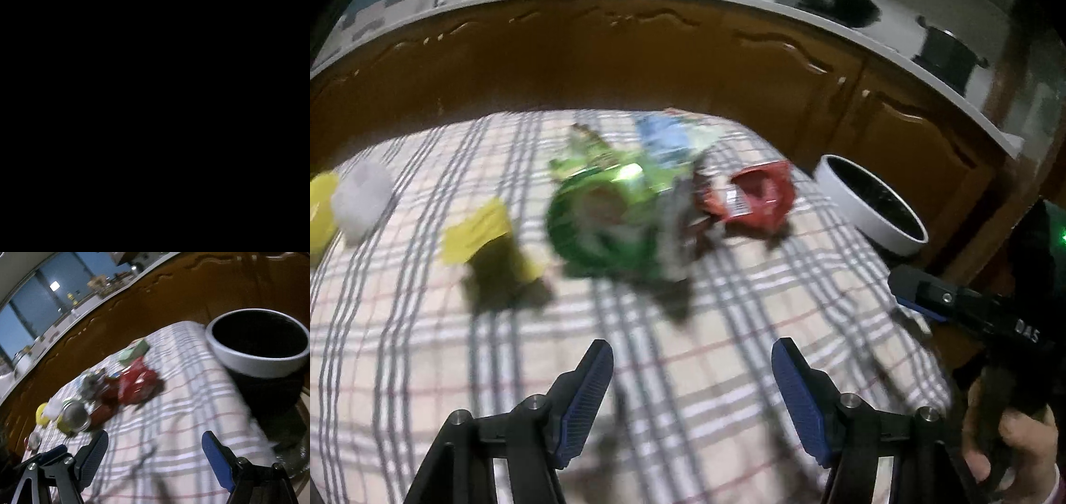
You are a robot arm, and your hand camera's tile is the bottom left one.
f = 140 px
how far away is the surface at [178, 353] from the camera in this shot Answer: 26.6 centimetres
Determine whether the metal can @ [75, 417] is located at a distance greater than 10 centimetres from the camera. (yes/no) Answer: yes
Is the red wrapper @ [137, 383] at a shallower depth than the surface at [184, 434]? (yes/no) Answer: no
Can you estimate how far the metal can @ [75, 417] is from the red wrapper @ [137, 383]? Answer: 12.0 centimetres
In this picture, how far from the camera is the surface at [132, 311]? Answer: 142.6 centimetres
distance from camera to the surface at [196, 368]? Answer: 20.7 centimetres
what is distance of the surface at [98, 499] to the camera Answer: 12.6 centimetres
